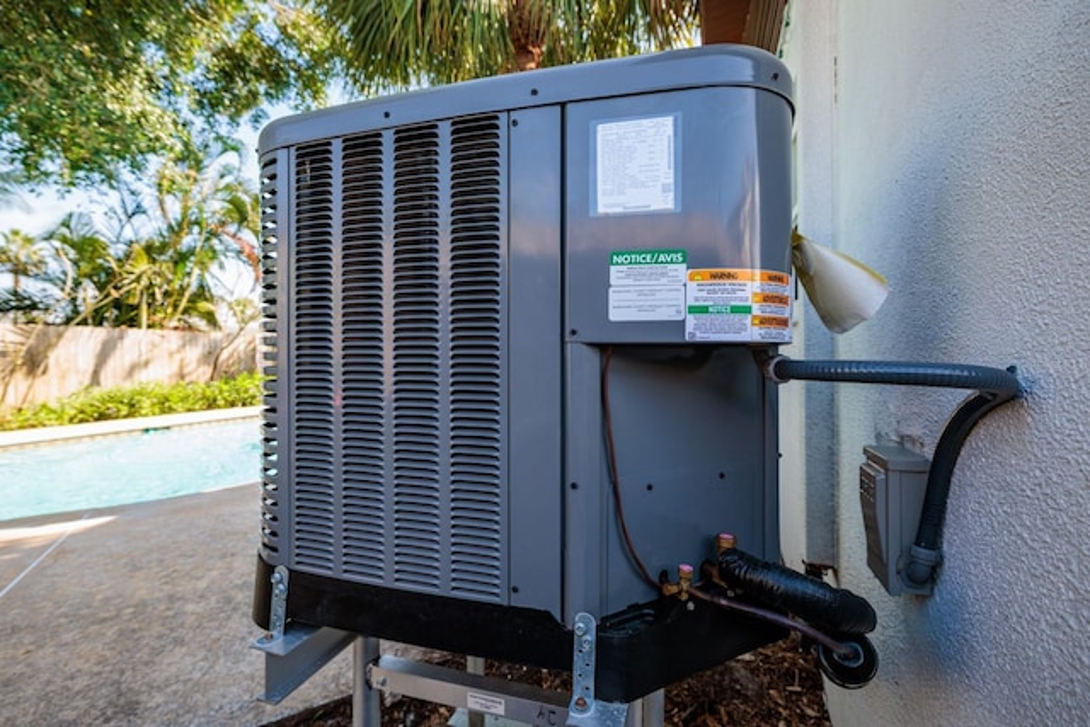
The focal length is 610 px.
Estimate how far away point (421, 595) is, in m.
0.88
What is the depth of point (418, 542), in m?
0.88
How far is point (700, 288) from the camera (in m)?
0.77
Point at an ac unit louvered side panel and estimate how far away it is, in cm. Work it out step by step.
Position in the image: (401, 358)
Opposite edges: (401, 130), (401, 586)
Size in the image = 586 − 130 = 456 px
Physical size ≈ 66.0 cm
Depth = focal length × physical size ÷ size in the image = 610 × 66.0 ÷ 456 = 88.3 cm
